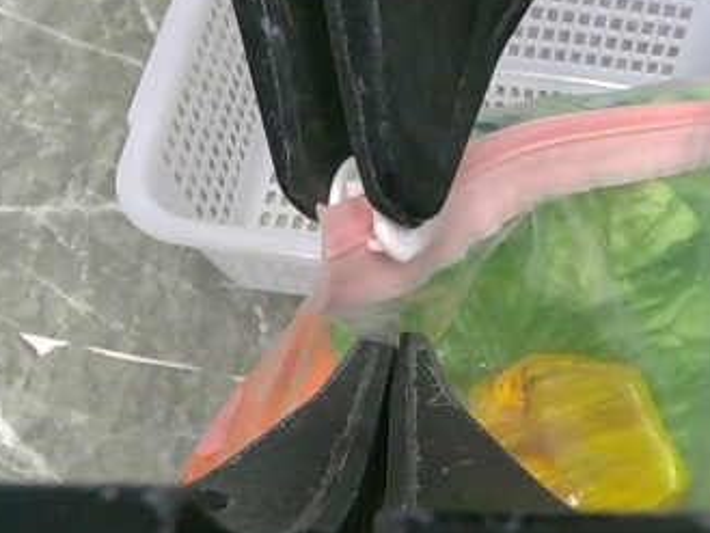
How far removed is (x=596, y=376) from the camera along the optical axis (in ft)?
0.571

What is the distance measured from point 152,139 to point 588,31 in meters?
0.298

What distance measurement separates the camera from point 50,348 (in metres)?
0.461

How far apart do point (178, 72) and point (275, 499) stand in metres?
0.377

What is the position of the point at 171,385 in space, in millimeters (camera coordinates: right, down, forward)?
(-94, 61, 449)

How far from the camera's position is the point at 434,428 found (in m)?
0.098

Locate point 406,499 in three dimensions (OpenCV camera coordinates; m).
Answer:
(0.005, 0.021, 0.078)

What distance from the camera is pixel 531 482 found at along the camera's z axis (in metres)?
0.083

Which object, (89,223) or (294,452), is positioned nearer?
(294,452)

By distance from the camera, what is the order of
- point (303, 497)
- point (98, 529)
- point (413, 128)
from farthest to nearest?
point (413, 128)
point (303, 497)
point (98, 529)

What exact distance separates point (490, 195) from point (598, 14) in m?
0.442

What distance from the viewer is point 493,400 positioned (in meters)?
0.175

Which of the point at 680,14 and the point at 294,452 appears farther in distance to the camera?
the point at 680,14

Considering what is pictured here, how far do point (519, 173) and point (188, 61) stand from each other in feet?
1.091

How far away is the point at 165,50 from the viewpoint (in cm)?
42.9

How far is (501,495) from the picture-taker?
0.259 ft

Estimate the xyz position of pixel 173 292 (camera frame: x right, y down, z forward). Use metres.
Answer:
(-0.099, 0.014, 0.479)

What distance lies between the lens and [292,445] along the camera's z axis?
9.4 centimetres

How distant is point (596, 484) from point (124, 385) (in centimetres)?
32.5

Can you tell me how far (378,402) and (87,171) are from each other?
0.453m

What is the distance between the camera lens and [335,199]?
0.399ft

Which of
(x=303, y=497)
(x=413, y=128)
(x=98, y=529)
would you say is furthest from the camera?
(x=413, y=128)
